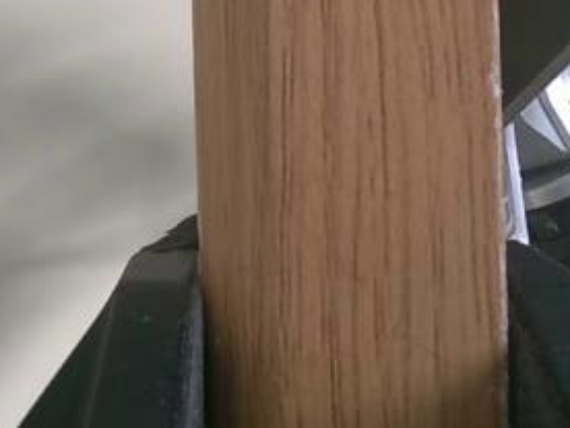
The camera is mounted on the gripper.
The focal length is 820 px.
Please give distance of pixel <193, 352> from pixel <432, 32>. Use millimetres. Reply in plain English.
roughly 37 millimetres
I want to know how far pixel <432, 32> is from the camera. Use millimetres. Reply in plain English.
I'd estimate 76 millimetres.
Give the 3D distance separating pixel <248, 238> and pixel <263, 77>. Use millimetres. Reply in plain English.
That's roughly 15 millimetres.
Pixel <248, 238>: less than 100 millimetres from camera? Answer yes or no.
Yes.
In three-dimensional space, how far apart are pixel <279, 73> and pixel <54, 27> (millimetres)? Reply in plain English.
I get 295 millimetres.
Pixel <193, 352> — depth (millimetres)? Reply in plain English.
Around 72 millimetres.
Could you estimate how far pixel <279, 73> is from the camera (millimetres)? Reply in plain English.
74 millimetres.
